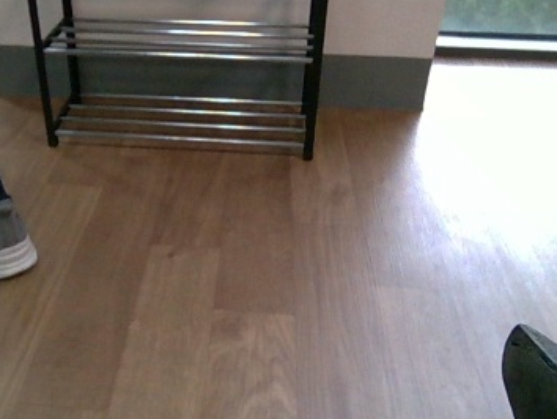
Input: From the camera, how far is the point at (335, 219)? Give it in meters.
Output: 1.063 m
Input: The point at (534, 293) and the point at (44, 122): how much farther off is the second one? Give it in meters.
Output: 0.373 m
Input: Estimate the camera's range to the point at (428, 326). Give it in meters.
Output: 0.858 m
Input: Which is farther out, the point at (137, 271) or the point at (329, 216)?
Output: the point at (329, 216)
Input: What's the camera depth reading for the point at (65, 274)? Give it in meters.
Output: 0.889 m
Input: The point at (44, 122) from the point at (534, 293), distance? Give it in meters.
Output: 0.984 m
